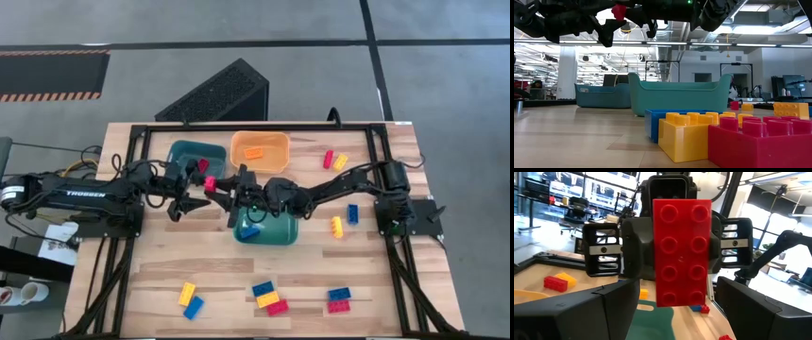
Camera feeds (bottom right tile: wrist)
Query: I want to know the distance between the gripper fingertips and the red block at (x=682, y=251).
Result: 0.03 m
